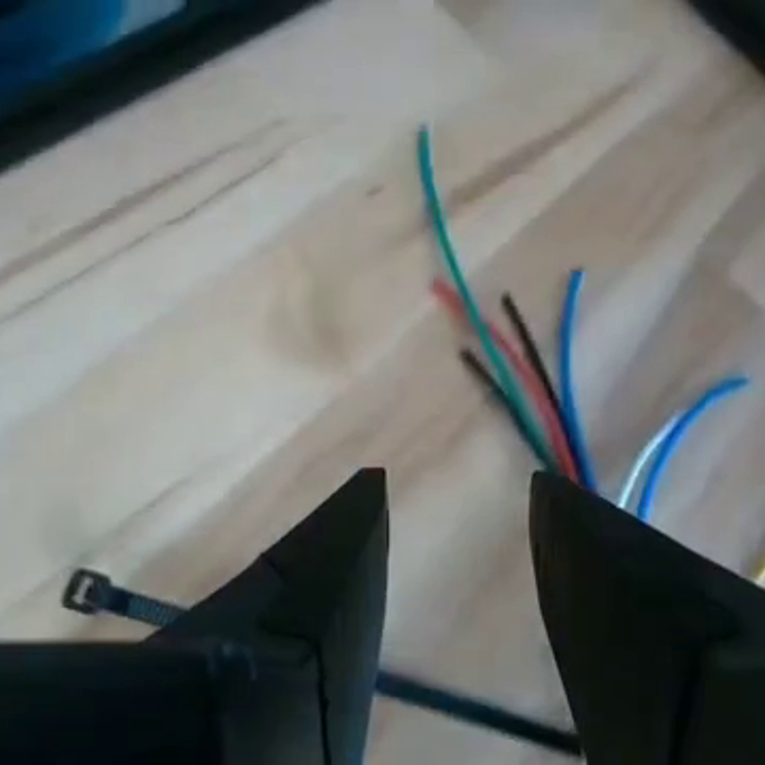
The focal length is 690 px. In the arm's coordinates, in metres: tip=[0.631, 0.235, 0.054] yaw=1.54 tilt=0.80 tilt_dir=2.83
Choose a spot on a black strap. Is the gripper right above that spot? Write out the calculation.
Black strap: pixel (94, 596)
Going straight down, the gripper lands at: (376, 555)
Error right in the image ≈ -0.061 m
Error up in the image ≈ -0.011 m
Image right, in the arm's axes = (cos(yaw), sin(yaw)) = (cos(1.54), sin(1.54)) = (0.031, 1.000)
Image up, in the arm's axes = (-sin(yaw), cos(yaw)) = (-1.000, 0.031)
Move = error right · image right + error up · image up = -0.061 · (0.031, 1.000) + (-0.011) · (-1.000, 0.031) = (0.009, -0.061) m
New position = tip + move = (0.631, 0.235) + (0.009, -0.061) = (0.640, 0.174) m
Distance to move = √(0.009² + (-0.061)²) = 0.062 m
Lined up (within 0.02 m)? 0.062 ≥ 0.02, so no
